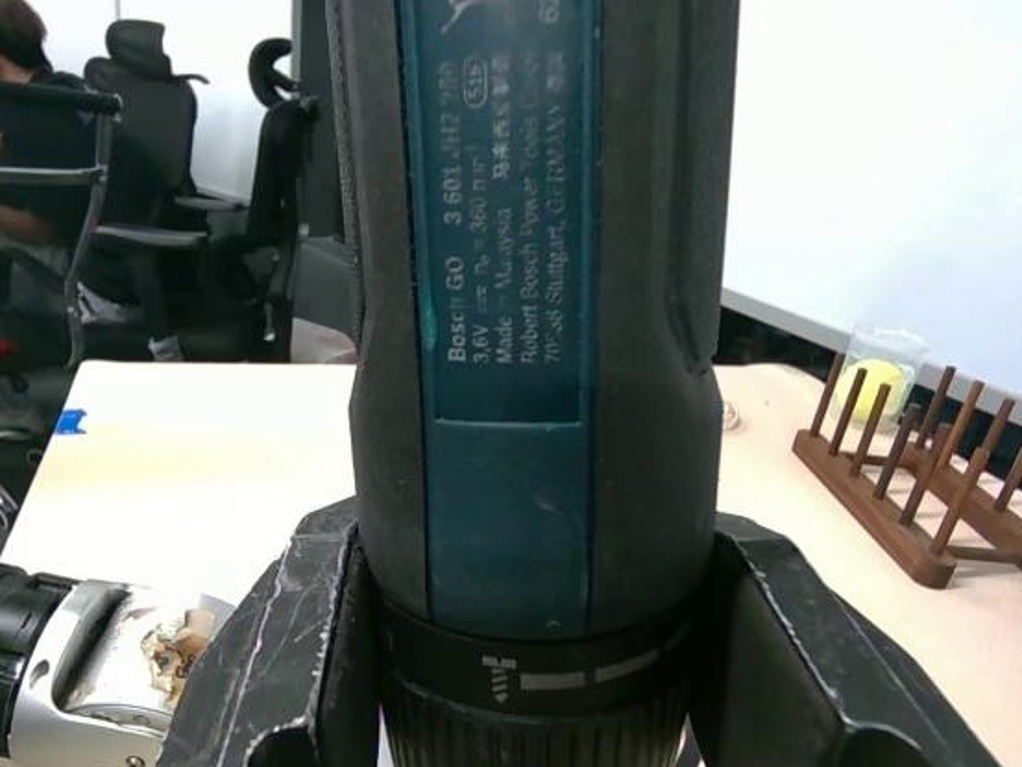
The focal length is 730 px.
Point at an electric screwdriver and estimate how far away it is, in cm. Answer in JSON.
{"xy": [536, 146], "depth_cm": 5.7}
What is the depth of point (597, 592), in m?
0.07
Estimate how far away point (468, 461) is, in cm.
6.4
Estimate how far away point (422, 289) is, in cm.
6.1
